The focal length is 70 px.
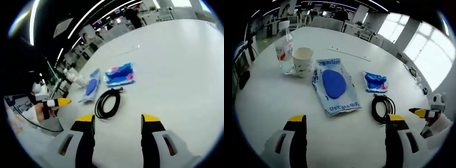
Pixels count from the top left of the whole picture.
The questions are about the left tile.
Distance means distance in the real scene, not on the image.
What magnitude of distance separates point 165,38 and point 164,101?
1.243 ft

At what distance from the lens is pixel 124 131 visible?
16.0 cm

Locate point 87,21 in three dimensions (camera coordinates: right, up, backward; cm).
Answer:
(-156.2, 328.1, -279.0)

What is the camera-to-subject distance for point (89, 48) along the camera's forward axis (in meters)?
3.695

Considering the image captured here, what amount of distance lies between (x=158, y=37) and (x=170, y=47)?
0.165 meters

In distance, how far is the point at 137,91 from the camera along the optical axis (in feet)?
0.724

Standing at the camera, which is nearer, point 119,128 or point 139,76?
point 119,128

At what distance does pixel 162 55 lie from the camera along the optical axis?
0.245 meters

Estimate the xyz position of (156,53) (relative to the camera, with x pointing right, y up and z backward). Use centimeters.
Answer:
(17.9, 12.4, -27.3)

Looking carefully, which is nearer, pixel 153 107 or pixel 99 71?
pixel 153 107

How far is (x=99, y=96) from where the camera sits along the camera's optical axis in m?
0.314

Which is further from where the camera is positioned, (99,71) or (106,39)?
(106,39)

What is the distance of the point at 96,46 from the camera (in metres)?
3.053

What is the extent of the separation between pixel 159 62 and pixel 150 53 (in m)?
0.088

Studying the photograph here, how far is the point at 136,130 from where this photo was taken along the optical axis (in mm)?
146

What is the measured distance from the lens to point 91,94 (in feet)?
1.115

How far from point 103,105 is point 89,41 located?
369.9 cm
